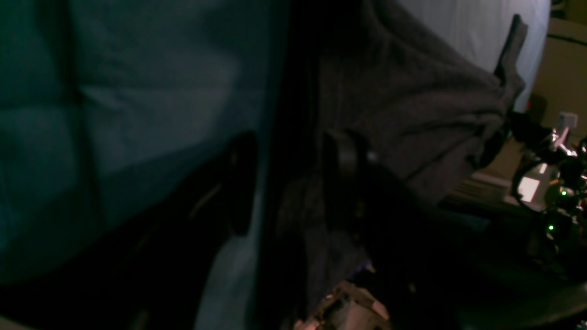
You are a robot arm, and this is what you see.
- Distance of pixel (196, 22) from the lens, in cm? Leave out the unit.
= 8.6
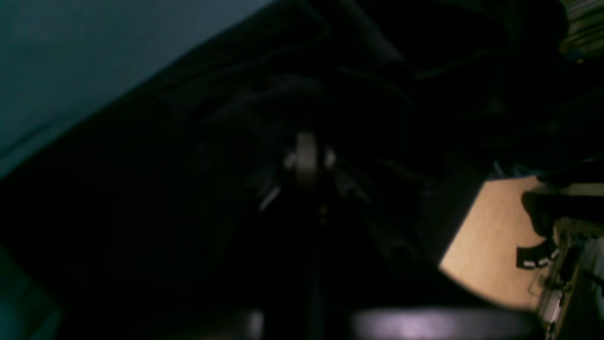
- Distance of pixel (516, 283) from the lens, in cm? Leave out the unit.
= 154.0
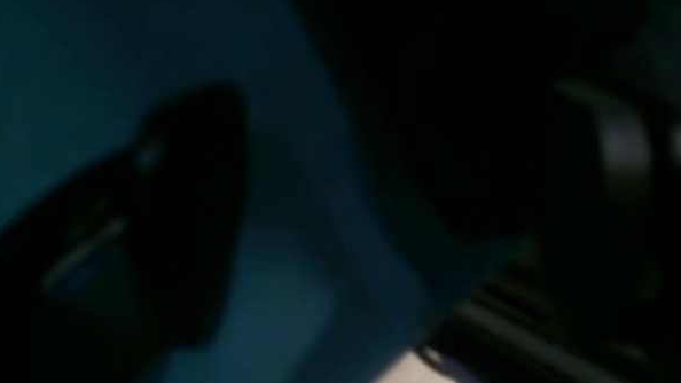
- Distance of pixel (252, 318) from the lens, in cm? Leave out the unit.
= 12.6
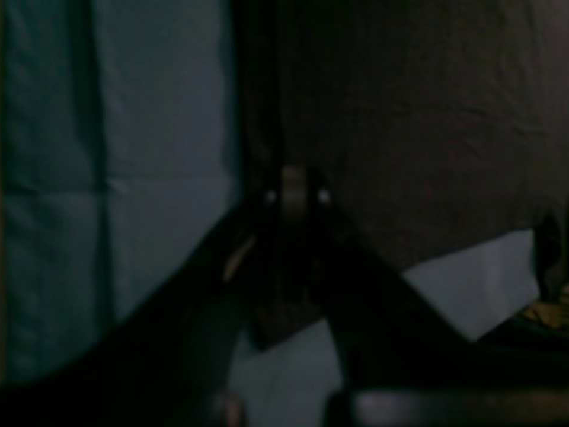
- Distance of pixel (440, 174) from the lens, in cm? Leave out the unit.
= 28.4
